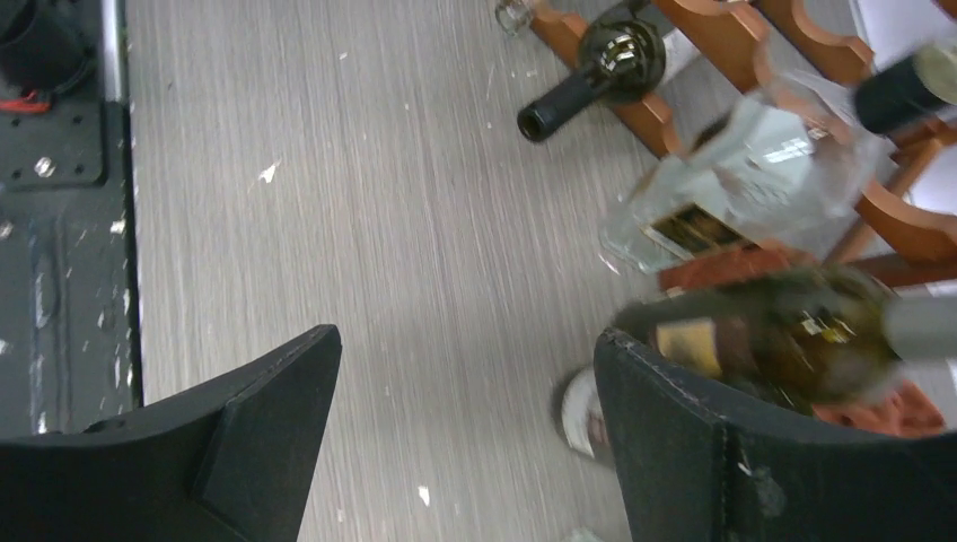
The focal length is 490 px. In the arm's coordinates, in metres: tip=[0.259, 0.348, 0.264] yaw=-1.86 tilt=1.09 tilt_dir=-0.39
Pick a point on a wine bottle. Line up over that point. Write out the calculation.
Wine bottle: pixel (772, 172)
Spot straight below the gripper: (407, 363)
Offset right in the picture ≈ 0.170 m
Offset up in the picture ≈ 0.091 m
Picture right, in the arm's axes = (cos(yaw), sin(yaw)) = (cos(-1.86), sin(-1.86)) = (-0.285, -0.958)
Picture up, in the arm's axes = (-sin(yaw), cos(yaw)) = (0.958, -0.285)
Move = offset right × picture right + offset up × picture up = 0.170 × (-0.285, -0.958) + 0.091 × (0.958, -0.285) = (0.039, -0.189) m
Target = tip + move = (0.259, 0.348) + (0.039, -0.189) = (0.298, 0.159) m
Length of the move = √(0.039² + (-0.189)²) = 0.193 m
Already lined up (within 0.02 m)? 0.193 ≥ 0.02, so no
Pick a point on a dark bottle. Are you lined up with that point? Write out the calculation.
Dark bottle: pixel (620, 72)
Spot straight below the gripper: (407, 363)
Offset right in the picture ≈ 0.149 m
Offset up in the picture ≈ 0.217 m
Picture right, in the arm's axes = (cos(yaw), sin(yaw)) = (cos(-1.86), sin(-1.86)) = (-0.285, -0.958)
Picture up, in the arm's axes = (-sin(yaw), cos(yaw)) = (0.958, -0.285)
Move = offset right × picture right + offset up × picture up = 0.149 × (-0.285, -0.958) + 0.217 × (0.958, -0.285) = (0.165, -0.205) m
Target = tip + move = (0.259, 0.348) + (0.165, -0.205) = (0.424, 0.143) m
Length of the move = √(0.165² + (-0.205)²) = 0.263 m
Lined up (within 0.02 m)? 0.263 ≥ 0.02, so no
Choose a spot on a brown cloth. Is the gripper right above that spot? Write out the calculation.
Brown cloth: pixel (888, 417)
Spot straight below the gripper: (407, 363)
Offset right in the picture ≈ 0.368 m
Offset up in the picture ≈ -0.043 m
Picture right, in the arm's axes = (cos(yaw), sin(yaw)) = (cos(-1.86), sin(-1.86)) = (-0.285, -0.958)
Picture up, in the arm's axes = (-sin(yaw), cos(yaw)) = (0.958, -0.285)
Move = offset right × picture right + offset up × picture up = 0.368 × (-0.285, -0.958) + (-0.043) × (0.958, -0.285) = (-0.146, -0.340) m
Target = tip + move = (0.259, 0.348) + (-0.146, -0.340) = (0.113, 0.008) m
Length of the move = √((-0.146)² + (-0.340)²) = 0.370 m
Lined up (within 0.02 m)? 0.370 ≥ 0.02, so no
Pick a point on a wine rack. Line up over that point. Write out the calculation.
Wine rack: pixel (726, 28)
Spot straight below the gripper: (407, 363)
Offset right in the picture ≈ 0.187 m
Offset up in the picture ≈ 0.208 m
Picture right, in the arm's axes = (cos(yaw), sin(yaw)) = (cos(-1.86), sin(-1.86)) = (-0.285, -0.958)
Picture up, in the arm's axes = (-sin(yaw), cos(yaw)) = (0.958, -0.285)
Move = offset right × picture right + offset up × picture up = 0.187 × (-0.285, -0.958) + 0.208 × (0.958, -0.285) = (0.146, -0.238) m
Target = tip + move = (0.259, 0.348) + (0.146, -0.238) = (0.405, 0.110) m
Length of the move = √(0.146² + (-0.238)²) = 0.279 m
Already lined up (within 0.02 m)? 0.279 ≥ 0.02, so no
